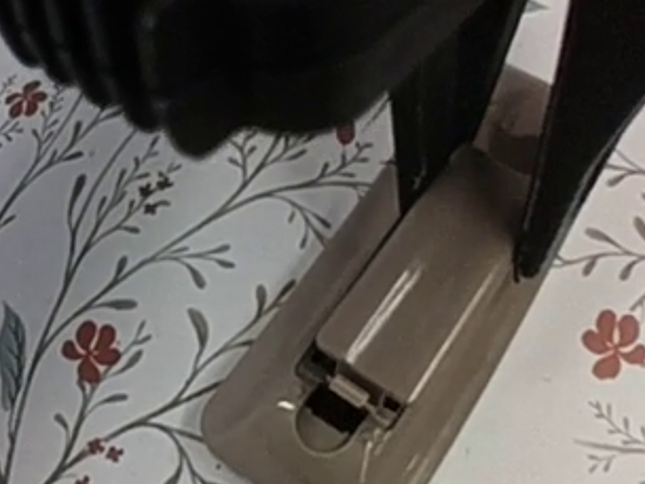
Comparing how far pixel <354, 203> and pixel <39, 11> are from the camera, the nearer is pixel <39, 11>.
Measured from the camera, pixel <567, 368> is 7 inches away.
Between pixel <502, 140> and pixel <563, 83>, the one more in the foreground is pixel <563, 83>.
In camera coordinates, pixel <49, 328> has a depth of 7 inches.
In this image, the depth of pixel <142, 354> is roughly 7 inches.
